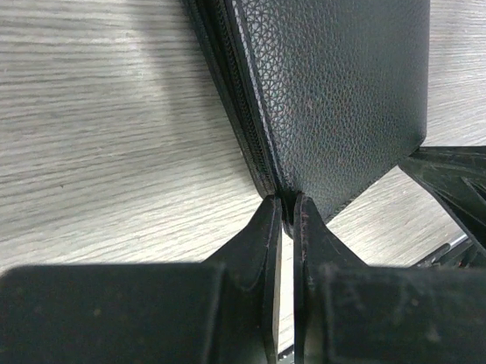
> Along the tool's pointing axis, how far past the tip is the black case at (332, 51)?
4.7 centimetres.
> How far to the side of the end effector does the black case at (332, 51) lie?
Right 2.0 centimetres.
